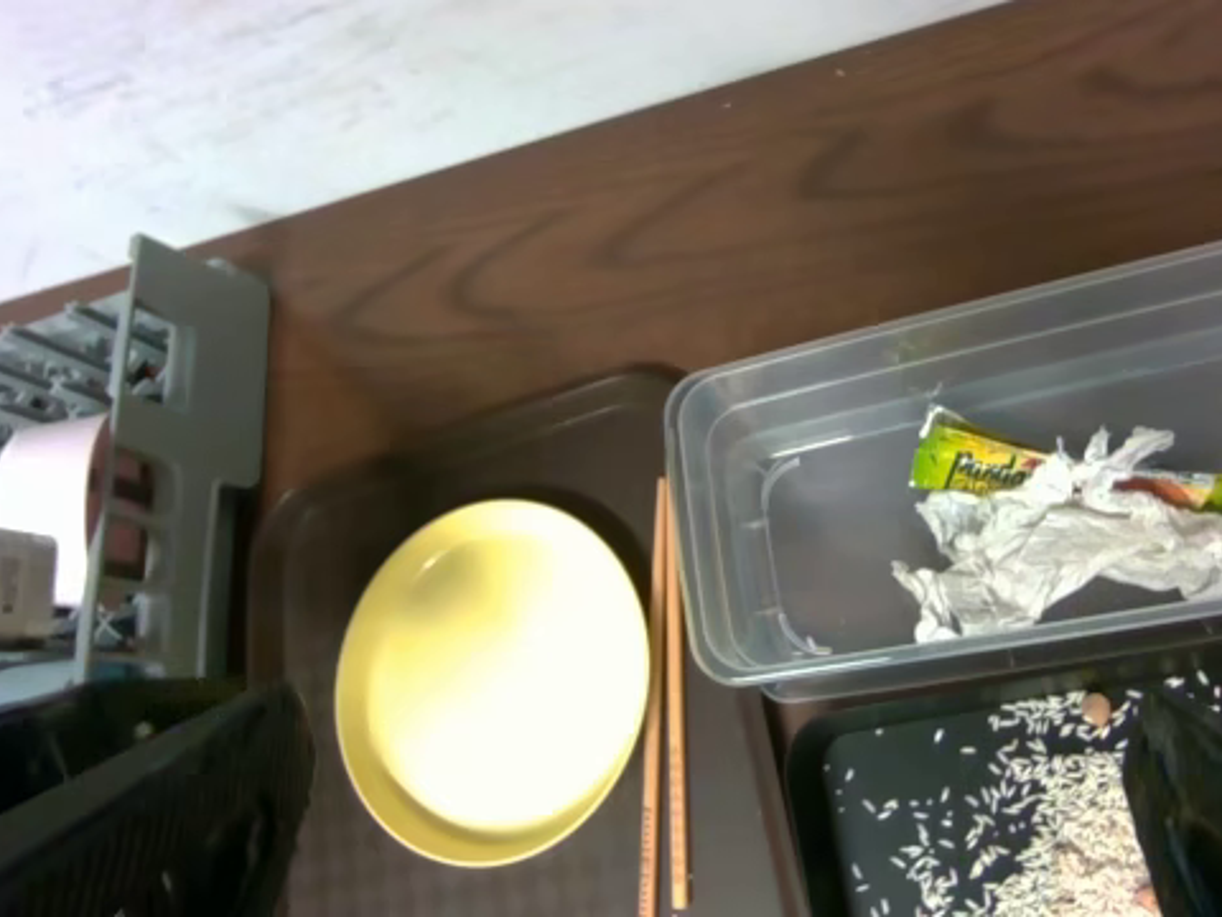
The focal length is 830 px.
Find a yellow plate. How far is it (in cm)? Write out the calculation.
Pixel: (492, 666)
Opposite edges: (492, 503), (492, 864)
Size in the image = 864 - 503 = 361 px
Real size ≈ 18.6 cm
Depth = focal length × real size / size in the image = 830 × 18.6 / 361 = 42.8 cm
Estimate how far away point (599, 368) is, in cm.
49.5
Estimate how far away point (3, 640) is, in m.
0.28
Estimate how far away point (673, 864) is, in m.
0.39
